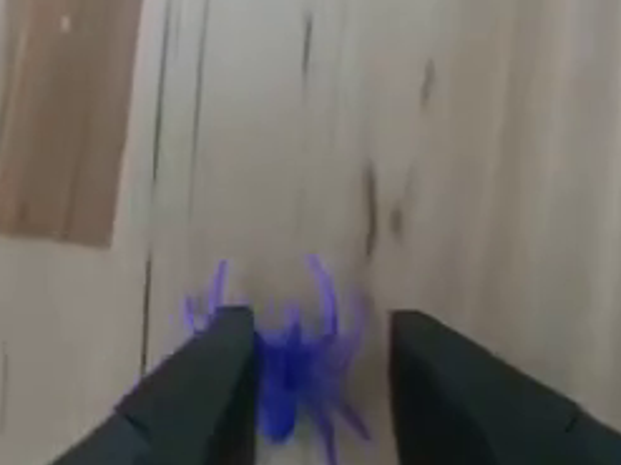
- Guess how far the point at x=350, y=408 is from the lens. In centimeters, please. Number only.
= 12.2
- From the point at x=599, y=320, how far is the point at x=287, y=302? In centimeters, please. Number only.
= 4.8
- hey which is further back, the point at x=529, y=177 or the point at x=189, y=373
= point at x=529, y=177
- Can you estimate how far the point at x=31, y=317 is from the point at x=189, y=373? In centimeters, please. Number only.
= 4.3
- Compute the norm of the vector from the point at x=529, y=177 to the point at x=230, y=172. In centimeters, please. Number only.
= 4.5
